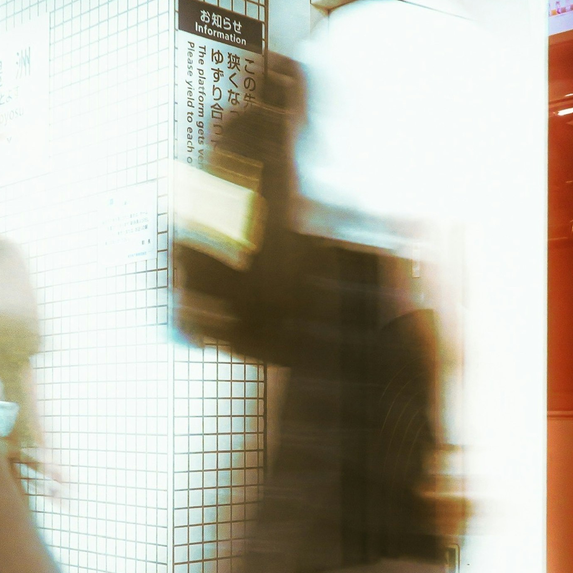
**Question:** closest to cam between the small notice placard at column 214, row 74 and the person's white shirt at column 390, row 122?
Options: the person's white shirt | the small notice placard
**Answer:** the person's white shirt

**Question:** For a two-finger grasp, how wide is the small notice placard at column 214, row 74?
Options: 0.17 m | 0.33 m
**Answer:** 0.17 m

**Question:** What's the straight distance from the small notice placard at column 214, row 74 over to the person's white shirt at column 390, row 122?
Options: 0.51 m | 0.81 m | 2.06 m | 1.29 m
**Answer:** 0.51 m

